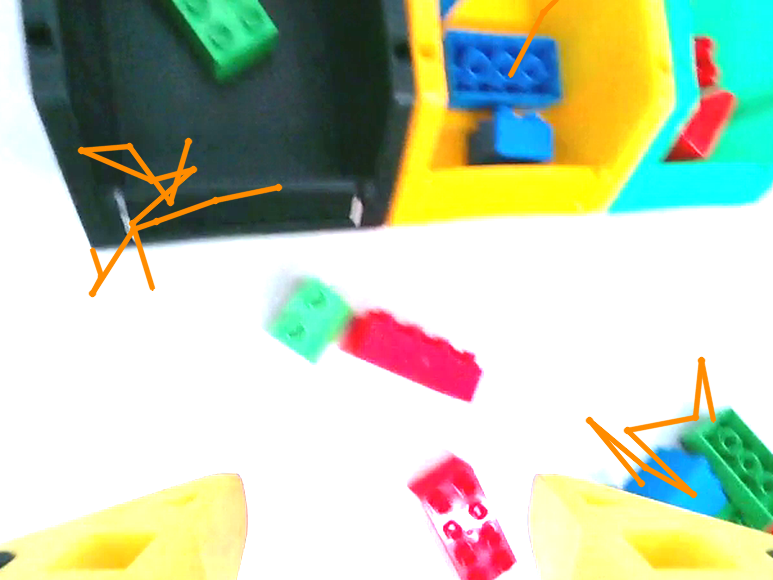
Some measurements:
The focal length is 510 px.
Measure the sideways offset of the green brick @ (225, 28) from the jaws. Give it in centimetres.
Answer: Left: 6.8 centimetres.
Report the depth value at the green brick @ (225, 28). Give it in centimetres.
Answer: 21.3 centimetres.
